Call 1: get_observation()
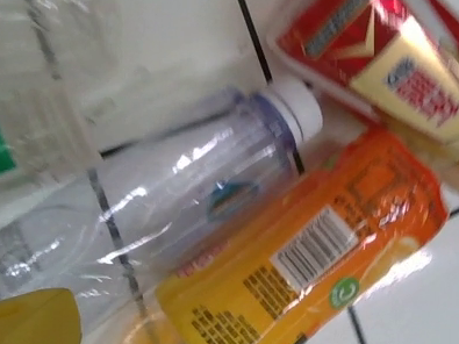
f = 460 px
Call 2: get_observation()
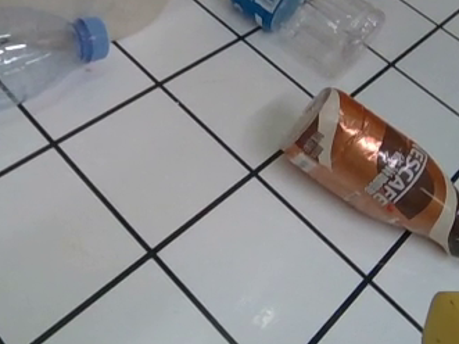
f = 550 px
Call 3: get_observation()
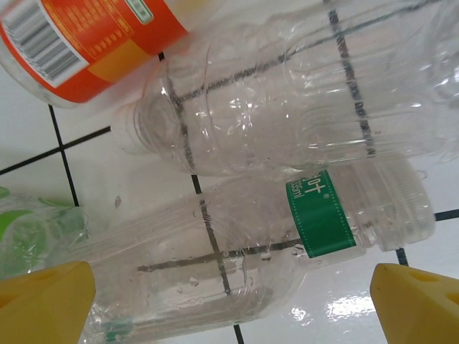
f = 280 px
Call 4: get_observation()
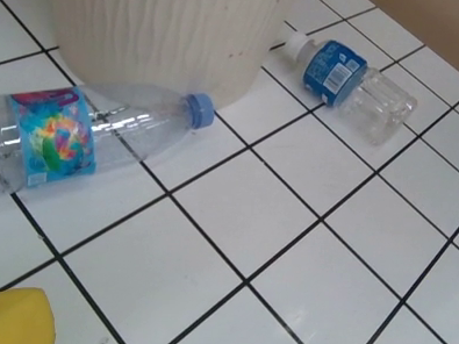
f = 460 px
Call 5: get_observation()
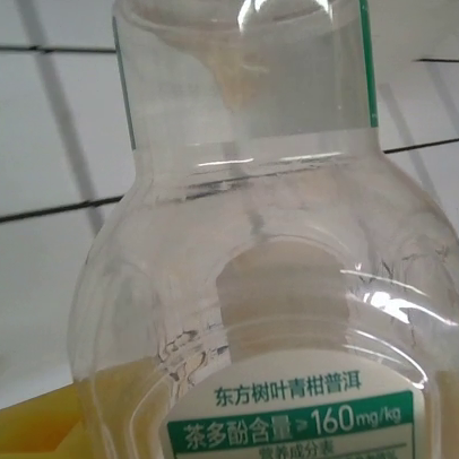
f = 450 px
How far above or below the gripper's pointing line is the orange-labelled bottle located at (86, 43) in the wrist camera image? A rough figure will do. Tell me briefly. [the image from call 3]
It's 7cm up.
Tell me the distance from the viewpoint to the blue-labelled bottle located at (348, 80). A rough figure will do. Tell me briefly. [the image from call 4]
Somewhere near 49cm.
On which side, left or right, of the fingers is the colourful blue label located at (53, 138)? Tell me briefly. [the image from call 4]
Looks like left.
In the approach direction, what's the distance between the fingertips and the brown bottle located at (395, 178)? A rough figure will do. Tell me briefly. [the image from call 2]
Approx. 22cm.
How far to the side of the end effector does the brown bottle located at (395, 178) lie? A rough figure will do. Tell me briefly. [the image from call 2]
Something like 15cm right.
